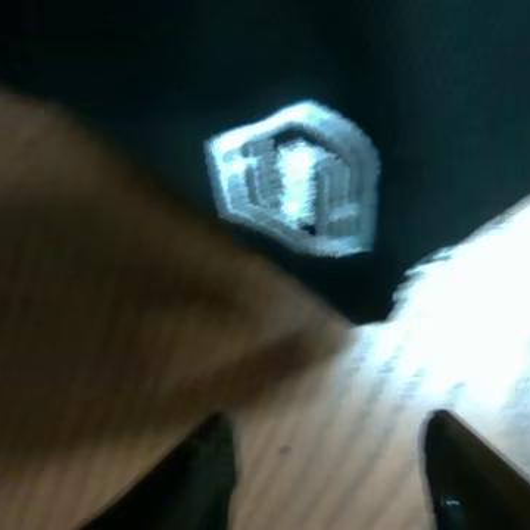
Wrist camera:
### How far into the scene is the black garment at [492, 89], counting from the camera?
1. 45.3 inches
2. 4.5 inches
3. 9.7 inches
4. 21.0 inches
2. 4.5 inches

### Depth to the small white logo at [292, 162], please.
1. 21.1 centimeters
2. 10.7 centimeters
2. 10.7 centimeters

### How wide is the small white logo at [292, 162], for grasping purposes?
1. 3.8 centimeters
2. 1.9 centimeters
1. 3.8 centimeters

